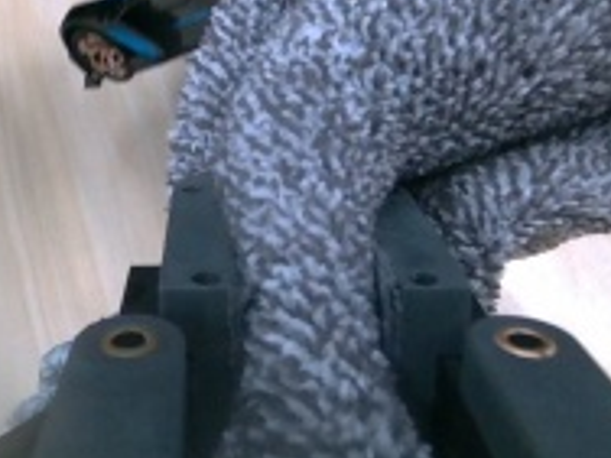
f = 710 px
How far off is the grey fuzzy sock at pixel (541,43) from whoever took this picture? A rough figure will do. Roughly 9 centimeters.
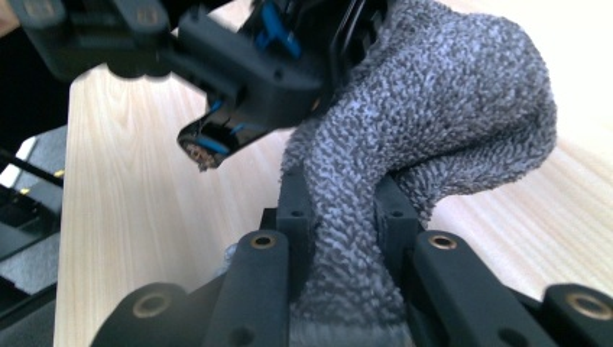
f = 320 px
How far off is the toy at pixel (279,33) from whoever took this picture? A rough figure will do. Roughly 8 centimeters.
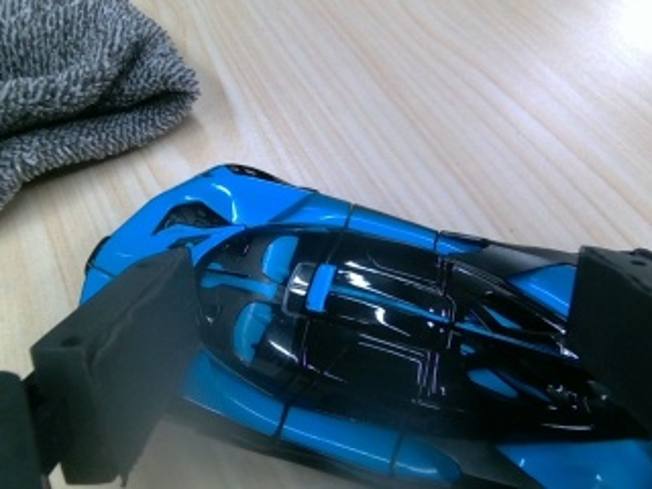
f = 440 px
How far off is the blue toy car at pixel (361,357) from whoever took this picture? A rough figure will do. Roughly 9 centimeters.
